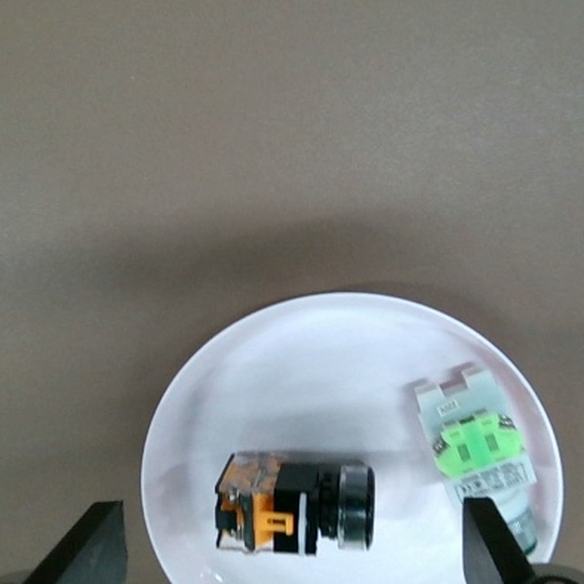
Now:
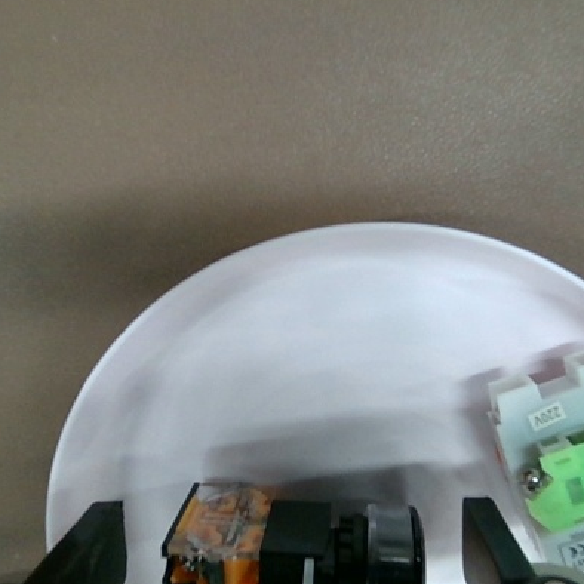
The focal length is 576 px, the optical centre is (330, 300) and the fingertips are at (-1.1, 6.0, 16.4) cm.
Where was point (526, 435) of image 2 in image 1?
[436, 419]
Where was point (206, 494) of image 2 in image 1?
[239, 460]
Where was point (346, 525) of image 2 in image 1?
[327, 477]
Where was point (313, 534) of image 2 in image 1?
[306, 481]
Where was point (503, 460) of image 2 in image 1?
[423, 434]
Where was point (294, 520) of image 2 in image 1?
[294, 473]
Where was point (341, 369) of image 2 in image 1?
[323, 379]
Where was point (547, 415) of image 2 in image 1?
[448, 407]
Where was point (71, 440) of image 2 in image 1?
[157, 426]
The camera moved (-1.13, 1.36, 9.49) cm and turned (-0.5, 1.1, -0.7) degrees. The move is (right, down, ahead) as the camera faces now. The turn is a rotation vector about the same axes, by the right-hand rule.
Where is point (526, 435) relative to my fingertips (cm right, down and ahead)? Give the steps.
In image 1: (436, 419)
Lens distortion: small
Corrected for the turn = (436, 419) rotated by (0.5, -1.1, 0.7) degrees = (423, 415)
Disparity in x = 423 - 526 = -103 px
Pixels from centre = 423 - 330 = 93 px
Depth = (focal length * move right - pixels from centre * move ahead) / disparity = (576 * (-1.13) - 93 * 9.49) / (-103) = (-650.88 - 882.57) / (-103) = -1533.45 / (-103) = 14.9 cm
Right of the camera = (x - centre x) * depth / focal length = (526 - 330) * 14.9 / 576 = 5.1 cm
Down from the camera = (y - centre y) * depth / focal length = (435 - 300) * 14.9 / 576 = 3.5 cm
Offset = (right, down, depth) - fingertips = (5.1, 3.5, 14.9) - (-1.1, 6.0, 16.4) = (6.2, -2.5, -1.5) cm
Would closing now pinch that exact spot? no
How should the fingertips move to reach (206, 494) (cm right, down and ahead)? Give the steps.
In image 1: (239, 460)
Lens distortion: small
Corrected for the turn = (239, 460) rotated by (0.5, -1.1, 0.7) degrees = (226, 454)
Disparity in y = 454 - 494 = -40 px
Pixels from centre = 454 - 300 = 154 px
Depth = (focal length * move down - pixels from centre * move ahead) / disparity = (576 * 1.36 - 154 * 9.49) / (-40) = (783.36 - 1461.46) / (-40) = -678.1 / (-40) = 17.0 cm
Right of the camera = (x - centre x) * depth / focal length = (206 - 330) * 17.0 / 576 = -3.7 cm
Down from the camera = (y - centre y) * depth / focal length = (494 - 300) * 17.0 / 576 = 5.7 cm
Offset = (right, down, depth) - fingertips = (-3.7, 5.7, 17.0) - (-1.1, 6.0, 16.4) = (-2.6, -0.3, 0.6) cm
Would closing now pinch that exact spot? maybe
